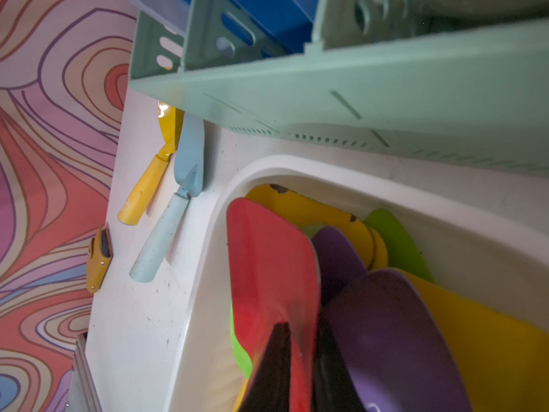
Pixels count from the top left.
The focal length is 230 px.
The yellow shovel located at (171,116): how far above or below the gripper axis, as the wrist camera sees it?
Approximately 5.2 cm up.

Tell me the sideways offset of the yellow shovel located at (171,116) relative to the end effector.
17.0 cm left to line up with the yellow shovel located at (171,116).

Tell me how much farther the gripper must advance to line up with the yellow shovel located at (171,116).
Something like 24.1 cm.

